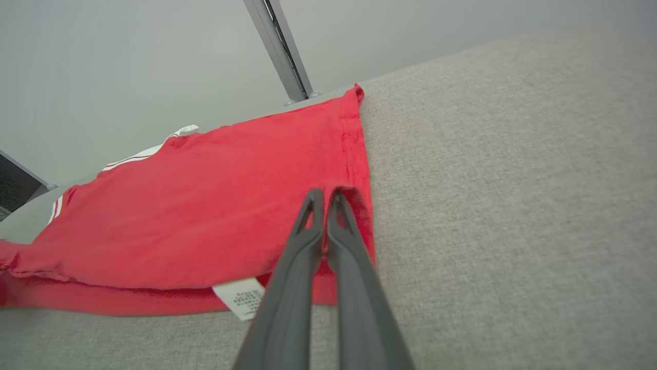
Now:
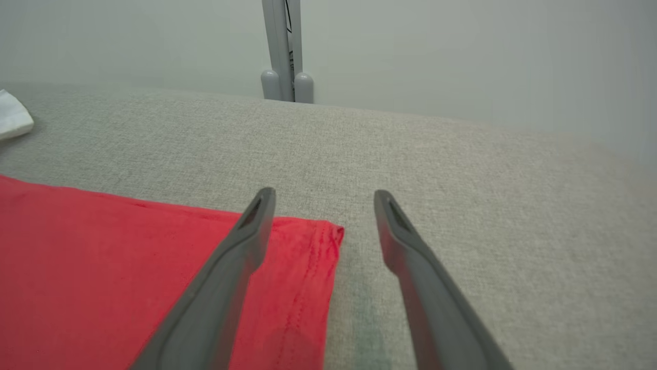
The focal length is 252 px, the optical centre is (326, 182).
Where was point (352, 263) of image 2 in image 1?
[374, 137]
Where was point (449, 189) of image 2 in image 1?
[430, 87]
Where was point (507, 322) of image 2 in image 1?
[486, 126]
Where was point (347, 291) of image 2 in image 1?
[374, 148]
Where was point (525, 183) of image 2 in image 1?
[487, 64]
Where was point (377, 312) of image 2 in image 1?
[396, 150]
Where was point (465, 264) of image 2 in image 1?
[449, 113]
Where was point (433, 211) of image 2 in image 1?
[421, 100]
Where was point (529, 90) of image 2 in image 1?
[503, 26]
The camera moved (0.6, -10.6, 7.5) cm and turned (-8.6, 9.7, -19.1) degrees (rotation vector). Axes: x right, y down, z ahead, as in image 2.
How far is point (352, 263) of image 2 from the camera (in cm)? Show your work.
In image 1: (374, 137)
Lens distortion: small
Without the rotation = (374, 137) rotated by (8.6, -9.7, 19.1) degrees = (351, 110)
Parallax in y = 110 - 263 = -153 px
Pixels from centre = 110 - 182 = -72 px
Depth = (focal length * move down - pixels from centre * move ahead) / parallax = (252 * (-10.6) - (-72) * 7.5) / (-153) = (-2671.2 - (-540)) / (-153) = -2131.2 / (-153) = 13.9 cm
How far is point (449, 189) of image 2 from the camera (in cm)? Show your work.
In image 1: (430, 87)
Lens distortion: small
Without the rotation = (430, 87) rotated by (8.6, -9.7, 19.1) degrees = (419, 83)
Parallax in y = 83 - 189 = -106 px
Pixels from centre = 83 - 182 = -99 px
Depth = (focal length * move down - pixels from centre * move ahead) / parallax = (252 * (-10.6) - (-99) * 7.5) / (-106) = (-2671.2 - (-742.5)) / (-106) = -1928.7 / (-106) = 18.2 cm
